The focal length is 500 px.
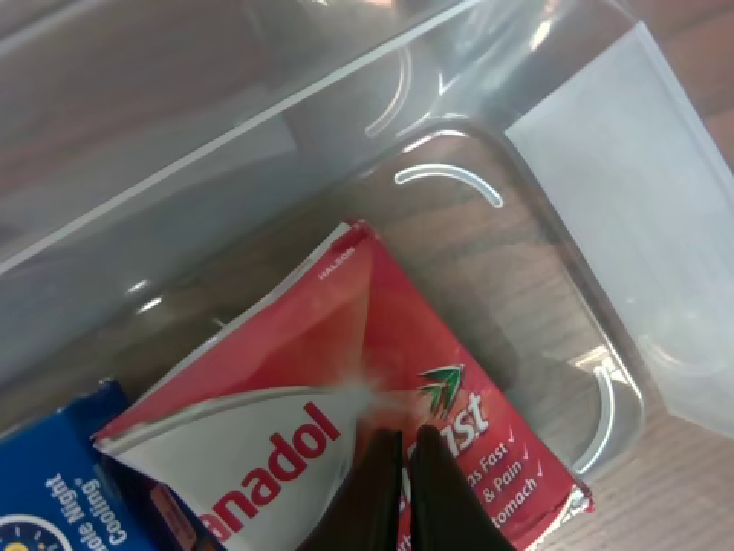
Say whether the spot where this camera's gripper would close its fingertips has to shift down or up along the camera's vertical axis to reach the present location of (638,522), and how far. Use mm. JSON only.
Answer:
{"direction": "down", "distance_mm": 40}

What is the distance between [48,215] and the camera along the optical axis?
0.135 metres

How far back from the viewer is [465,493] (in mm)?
65

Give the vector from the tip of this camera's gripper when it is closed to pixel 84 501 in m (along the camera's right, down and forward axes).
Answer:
(-0.058, 0.009, 0.002)

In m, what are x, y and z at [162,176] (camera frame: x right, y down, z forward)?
(-0.055, -0.027, 0.136)

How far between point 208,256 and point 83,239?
0.033 meters

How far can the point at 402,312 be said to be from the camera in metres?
0.098

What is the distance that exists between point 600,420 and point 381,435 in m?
0.085

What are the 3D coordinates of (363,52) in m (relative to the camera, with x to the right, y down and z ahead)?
(-0.001, -0.062, 0.139)

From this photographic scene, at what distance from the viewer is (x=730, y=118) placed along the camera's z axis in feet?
0.476

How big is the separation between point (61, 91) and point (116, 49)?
18mm

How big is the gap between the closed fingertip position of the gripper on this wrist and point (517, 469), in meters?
0.026

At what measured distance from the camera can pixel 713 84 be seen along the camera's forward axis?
14.5 cm

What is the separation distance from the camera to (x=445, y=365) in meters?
0.098

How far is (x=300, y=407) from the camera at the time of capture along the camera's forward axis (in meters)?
0.090

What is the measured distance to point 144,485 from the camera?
104 mm

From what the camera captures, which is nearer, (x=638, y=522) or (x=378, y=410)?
(x=378, y=410)

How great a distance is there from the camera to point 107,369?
5.30 inches

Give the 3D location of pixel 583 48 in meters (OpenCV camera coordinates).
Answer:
(0.064, -0.067, 0.143)

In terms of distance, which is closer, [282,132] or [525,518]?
[525,518]

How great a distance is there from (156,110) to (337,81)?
4.9 centimetres

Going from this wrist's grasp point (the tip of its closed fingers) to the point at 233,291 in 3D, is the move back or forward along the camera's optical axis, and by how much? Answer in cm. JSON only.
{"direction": "forward", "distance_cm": 4.1}

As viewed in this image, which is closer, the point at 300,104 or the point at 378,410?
the point at 378,410

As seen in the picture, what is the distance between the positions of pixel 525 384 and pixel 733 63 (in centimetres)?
11.8

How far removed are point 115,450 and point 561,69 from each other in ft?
0.482
